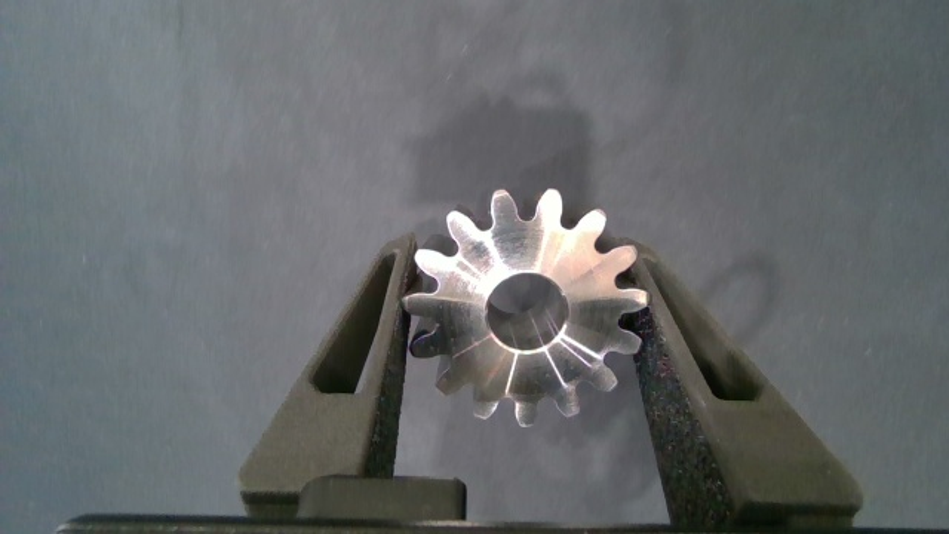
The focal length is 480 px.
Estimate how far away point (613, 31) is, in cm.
15.2
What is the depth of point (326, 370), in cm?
8.1
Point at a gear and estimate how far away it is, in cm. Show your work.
Location: (485, 309)
Edges: (448, 217), (599, 389)
Apparent span = √((599 − 448)² + (389 − 217)²) = 229 px
Actual span ≈ 4.7 cm
Depth = focal length × actual span / apparent span = 480 × 4.7 / 229 = 9.9 cm
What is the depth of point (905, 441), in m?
0.18
